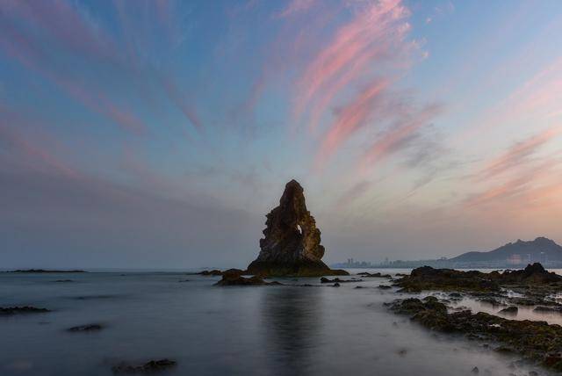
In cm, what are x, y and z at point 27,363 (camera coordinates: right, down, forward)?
(-910, 629, 1309)

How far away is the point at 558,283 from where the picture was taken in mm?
54062

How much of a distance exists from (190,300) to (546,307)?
104 feet

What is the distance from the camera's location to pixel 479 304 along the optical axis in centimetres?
2945

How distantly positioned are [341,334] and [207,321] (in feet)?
31.1

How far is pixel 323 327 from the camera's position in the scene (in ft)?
70.1

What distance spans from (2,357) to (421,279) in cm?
6227

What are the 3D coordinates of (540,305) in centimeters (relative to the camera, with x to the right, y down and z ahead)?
(2010, 908, 2822)

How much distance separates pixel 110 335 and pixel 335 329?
39.3 feet

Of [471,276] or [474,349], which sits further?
[471,276]

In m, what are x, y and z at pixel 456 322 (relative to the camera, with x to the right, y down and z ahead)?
(9.26, 7.13, 19.27)

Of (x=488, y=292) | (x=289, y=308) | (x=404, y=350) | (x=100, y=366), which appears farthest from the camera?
(x=488, y=292)

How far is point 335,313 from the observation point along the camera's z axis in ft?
91.1

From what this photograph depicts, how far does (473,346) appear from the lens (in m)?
14.6

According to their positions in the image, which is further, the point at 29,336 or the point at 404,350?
the point at 29,336

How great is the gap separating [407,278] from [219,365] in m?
69.0

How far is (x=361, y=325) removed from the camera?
70.8 feet

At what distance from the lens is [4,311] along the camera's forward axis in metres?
27.3

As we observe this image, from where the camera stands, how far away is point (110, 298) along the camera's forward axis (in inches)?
1667

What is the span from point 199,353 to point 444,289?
40.8 m

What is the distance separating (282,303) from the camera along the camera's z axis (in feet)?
113

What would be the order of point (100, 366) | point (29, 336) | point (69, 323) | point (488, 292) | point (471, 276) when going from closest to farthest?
point (100, 366) < point (29, 336) < point (69, 323) < point (488, 292) < point (471, 276)

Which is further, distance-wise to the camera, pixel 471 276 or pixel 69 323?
pixel 471 276
